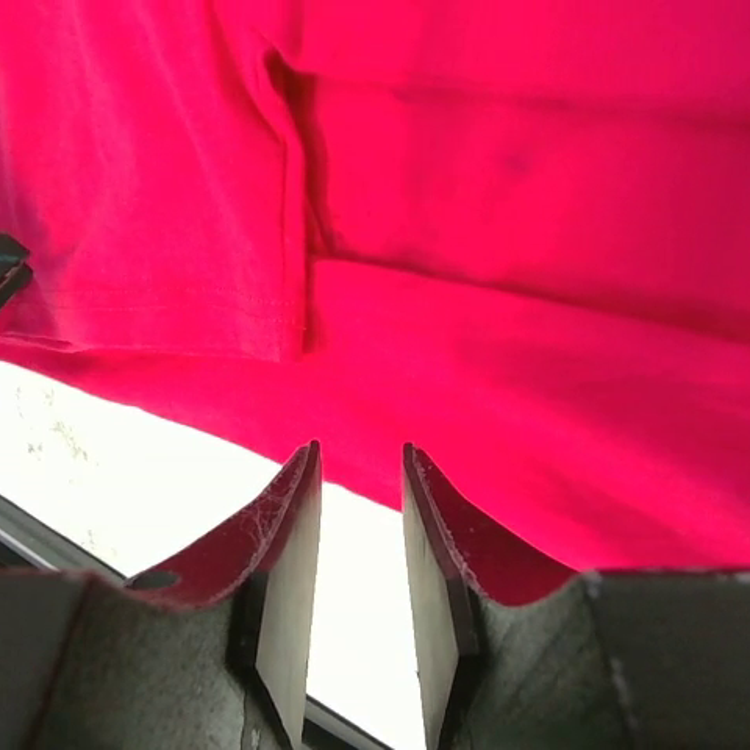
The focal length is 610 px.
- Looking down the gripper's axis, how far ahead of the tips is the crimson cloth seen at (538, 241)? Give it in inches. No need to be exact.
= 2
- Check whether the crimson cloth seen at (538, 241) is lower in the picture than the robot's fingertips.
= no
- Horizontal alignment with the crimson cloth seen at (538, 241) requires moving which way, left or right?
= right
